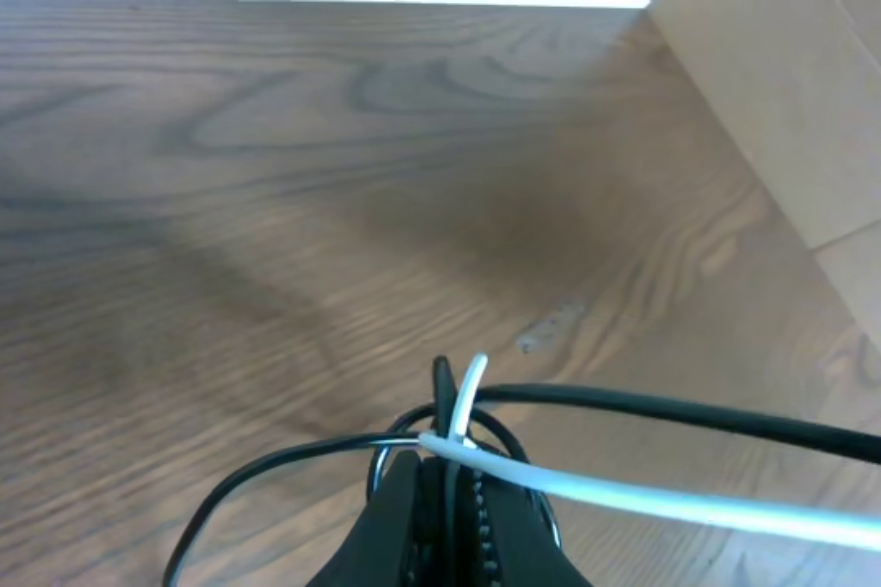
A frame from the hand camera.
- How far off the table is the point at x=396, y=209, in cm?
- about 0.0 centimeters
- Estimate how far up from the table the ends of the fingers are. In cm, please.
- about 19.0 centimeters
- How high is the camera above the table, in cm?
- about 27.7 centimeters
